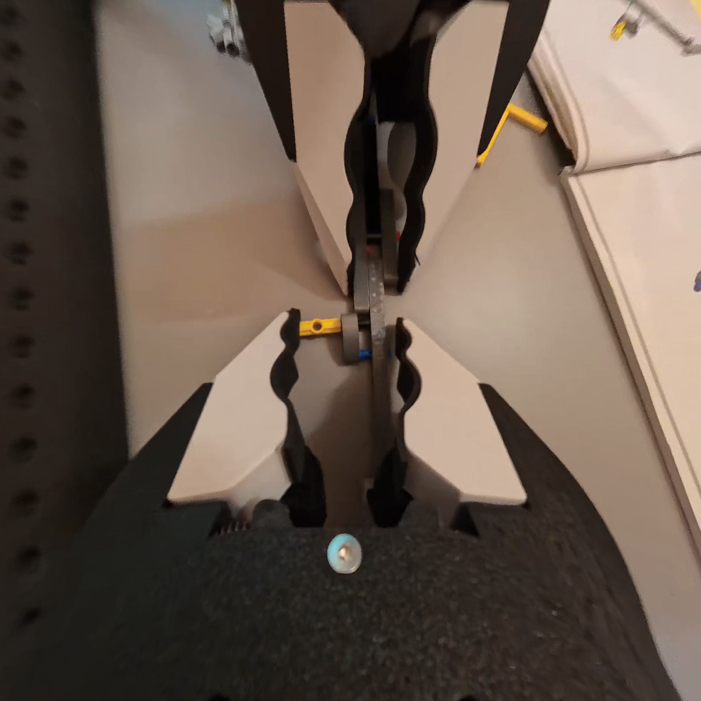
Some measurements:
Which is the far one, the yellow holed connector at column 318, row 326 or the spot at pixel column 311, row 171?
yellow holed connector at column 318, row 326
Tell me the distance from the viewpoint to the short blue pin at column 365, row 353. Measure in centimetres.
15.0
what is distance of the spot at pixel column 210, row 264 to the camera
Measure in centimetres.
15.7
